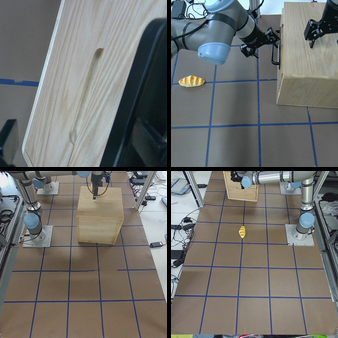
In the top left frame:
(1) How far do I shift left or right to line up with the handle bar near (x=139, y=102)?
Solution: right 43 mm
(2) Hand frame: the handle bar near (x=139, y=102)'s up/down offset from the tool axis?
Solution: up 26 mm
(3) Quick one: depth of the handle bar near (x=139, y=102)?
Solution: 132 mm
